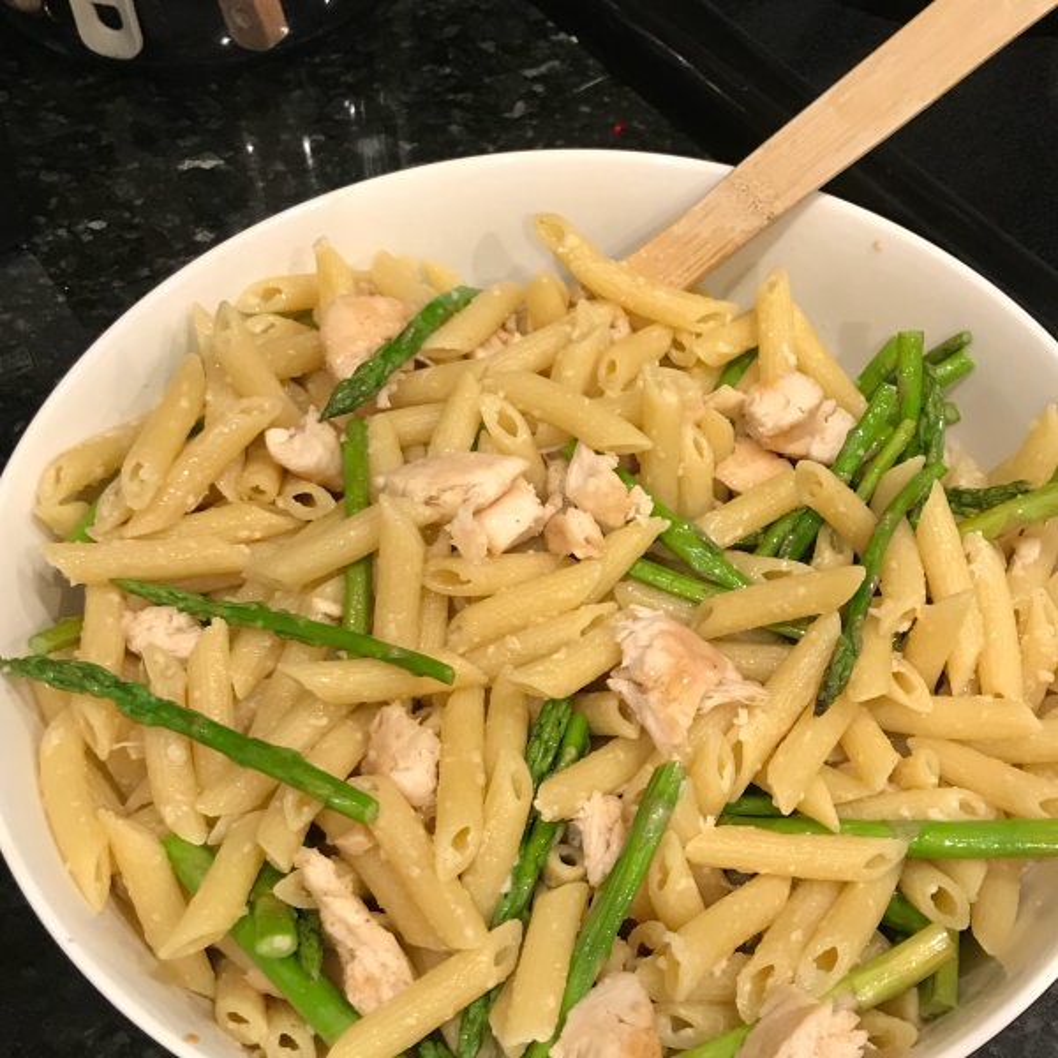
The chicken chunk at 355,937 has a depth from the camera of 38.5 cm.
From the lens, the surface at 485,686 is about 41.6 cm away.
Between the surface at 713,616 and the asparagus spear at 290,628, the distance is 10.5 cm.
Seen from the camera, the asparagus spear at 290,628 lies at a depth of 41.2 cm.
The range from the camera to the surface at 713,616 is 41.7 cm.
